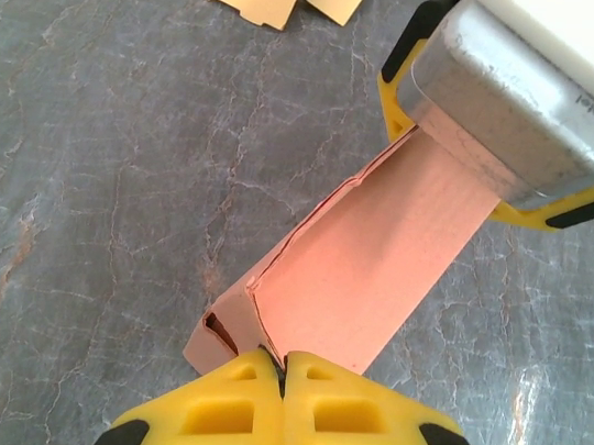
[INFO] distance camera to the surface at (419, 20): 144 millimeters
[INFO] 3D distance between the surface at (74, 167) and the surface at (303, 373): 218 millimeters
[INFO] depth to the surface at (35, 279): 214 millimeters
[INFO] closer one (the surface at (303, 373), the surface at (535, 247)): the surface at (303, 373)
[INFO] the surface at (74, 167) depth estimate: 244 millimeters
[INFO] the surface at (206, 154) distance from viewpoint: 261 millimeters
